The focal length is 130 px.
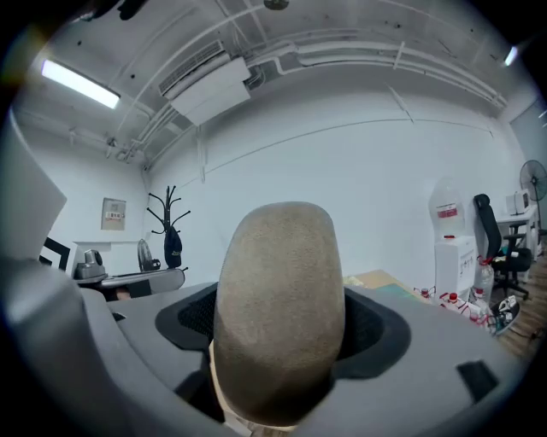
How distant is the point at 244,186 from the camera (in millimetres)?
1494

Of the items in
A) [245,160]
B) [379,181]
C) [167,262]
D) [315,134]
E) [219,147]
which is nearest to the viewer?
[167,262]

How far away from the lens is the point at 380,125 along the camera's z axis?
102.3 cm

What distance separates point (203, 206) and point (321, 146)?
66.08 inches

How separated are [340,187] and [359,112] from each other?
1.03 meters

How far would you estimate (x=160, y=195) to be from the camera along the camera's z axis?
2142 mm

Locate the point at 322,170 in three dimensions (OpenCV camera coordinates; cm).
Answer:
(47.6, -47.9, 121.0)

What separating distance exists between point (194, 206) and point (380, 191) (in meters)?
2.32

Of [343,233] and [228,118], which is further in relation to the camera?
[228,118]

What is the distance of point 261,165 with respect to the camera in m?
1.45

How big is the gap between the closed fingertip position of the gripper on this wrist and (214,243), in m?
1.68

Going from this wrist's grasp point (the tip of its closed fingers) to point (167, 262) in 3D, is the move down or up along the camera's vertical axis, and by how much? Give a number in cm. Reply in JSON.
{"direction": "down", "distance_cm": 31.4}

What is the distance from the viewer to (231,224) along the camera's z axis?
1499 mm

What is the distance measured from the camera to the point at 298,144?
1.32 m

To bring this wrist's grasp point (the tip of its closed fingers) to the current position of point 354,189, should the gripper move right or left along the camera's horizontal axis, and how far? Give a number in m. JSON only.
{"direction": "right", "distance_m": 0.748}

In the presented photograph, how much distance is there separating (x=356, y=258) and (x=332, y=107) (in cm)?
174.2

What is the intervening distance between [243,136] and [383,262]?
7.176 feet

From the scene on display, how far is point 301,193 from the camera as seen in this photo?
1.26 m

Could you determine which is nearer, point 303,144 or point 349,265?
point 349,265

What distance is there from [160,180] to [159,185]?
117 mm

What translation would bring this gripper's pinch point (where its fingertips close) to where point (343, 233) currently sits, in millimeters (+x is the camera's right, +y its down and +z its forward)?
(620, 85, 979)

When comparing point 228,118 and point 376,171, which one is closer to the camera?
point 376,171

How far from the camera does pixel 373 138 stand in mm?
1049

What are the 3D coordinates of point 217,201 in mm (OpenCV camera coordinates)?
(-753, -226, 1612)

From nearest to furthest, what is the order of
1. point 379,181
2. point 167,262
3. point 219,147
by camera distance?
point 167,262
point 379,181
point 219,147

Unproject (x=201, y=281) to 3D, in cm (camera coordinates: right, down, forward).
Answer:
(-105.1, 90.3, 160.3)

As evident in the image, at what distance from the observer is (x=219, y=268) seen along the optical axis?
1502mm
